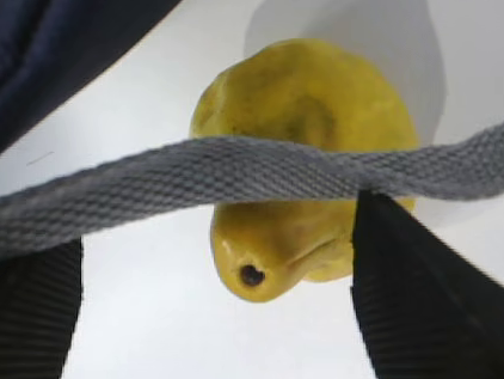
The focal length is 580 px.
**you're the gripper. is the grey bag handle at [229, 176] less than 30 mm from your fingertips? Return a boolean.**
True

